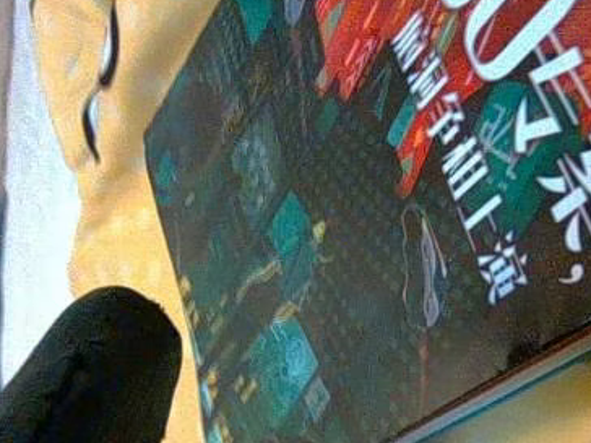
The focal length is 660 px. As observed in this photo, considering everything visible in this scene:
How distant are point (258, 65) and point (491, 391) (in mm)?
105

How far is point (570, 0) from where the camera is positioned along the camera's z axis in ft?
0.286

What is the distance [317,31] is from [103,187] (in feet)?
0.501

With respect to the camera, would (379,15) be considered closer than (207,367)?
Yes

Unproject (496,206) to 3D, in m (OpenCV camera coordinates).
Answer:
(0.029, -0.002, 0.095)

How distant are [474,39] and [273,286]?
0.250ft

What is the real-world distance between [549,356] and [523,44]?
44 mm

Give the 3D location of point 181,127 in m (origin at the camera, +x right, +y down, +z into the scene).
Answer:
(-0.035, -0.029, 0.213)

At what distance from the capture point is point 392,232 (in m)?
0.116

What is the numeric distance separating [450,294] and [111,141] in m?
0.185

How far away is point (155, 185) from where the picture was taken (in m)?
0.236

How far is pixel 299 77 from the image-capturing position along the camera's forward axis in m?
0.150

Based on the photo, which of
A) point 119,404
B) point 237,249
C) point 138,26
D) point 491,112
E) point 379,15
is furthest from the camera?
point 138,26

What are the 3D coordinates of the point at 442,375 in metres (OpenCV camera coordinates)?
(0.023, 0.024, 0.101)

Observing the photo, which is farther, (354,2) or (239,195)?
(239,195)

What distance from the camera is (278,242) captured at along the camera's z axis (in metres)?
0.155

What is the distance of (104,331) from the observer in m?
0.083

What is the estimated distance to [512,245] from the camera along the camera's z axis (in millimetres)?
91

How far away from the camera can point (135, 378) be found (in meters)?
0.082

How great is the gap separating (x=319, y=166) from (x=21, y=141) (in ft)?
3.356

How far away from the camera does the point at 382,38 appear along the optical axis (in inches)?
4.84

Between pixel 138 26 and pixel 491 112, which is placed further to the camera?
pixel 138 26

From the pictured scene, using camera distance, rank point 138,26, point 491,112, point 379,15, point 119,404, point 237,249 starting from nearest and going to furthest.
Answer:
point 119,404
point 491,112
point 379,15
point 237,249
point 138,26
